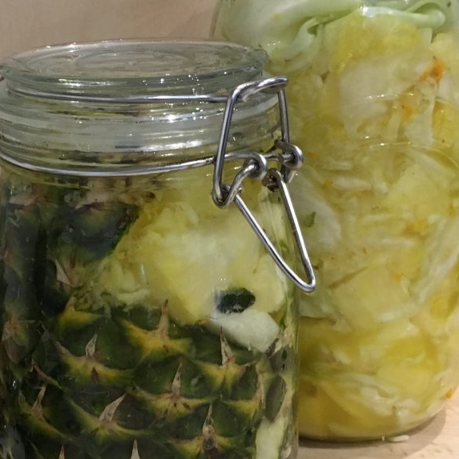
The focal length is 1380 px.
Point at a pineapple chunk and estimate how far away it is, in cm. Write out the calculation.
Position in the image: (198, 263)
Edges: (131, 227), (283, 308)
Apparent size = sqrt((283 - 131)^2 + (308 - 227)^2) = 172 px
Actual size ≈ 6.1 cm
Depth = focal length * actual size / apparent size = 1380 * 6.1 / 172 = 48.9 cm
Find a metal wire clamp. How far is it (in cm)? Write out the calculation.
Position in the image: (222, 194)
Edges: (7, 85), (289, 194)
Apparent size = sqrt((289 - 7)^2 + (194 - 85)^2) = 302 px
Actual size ≈ 10.7 cm
Depth = focal length * actual size / apparent size = 1380 * 10.7 / 302 = 48.9 cm
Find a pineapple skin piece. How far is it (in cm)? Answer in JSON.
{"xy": [140, 364], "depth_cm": 49.0}
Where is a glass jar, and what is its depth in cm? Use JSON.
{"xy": [372, 106], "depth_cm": 54.3}
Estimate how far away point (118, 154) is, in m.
0.483
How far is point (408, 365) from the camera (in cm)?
57.9
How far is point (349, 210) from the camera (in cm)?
55.7
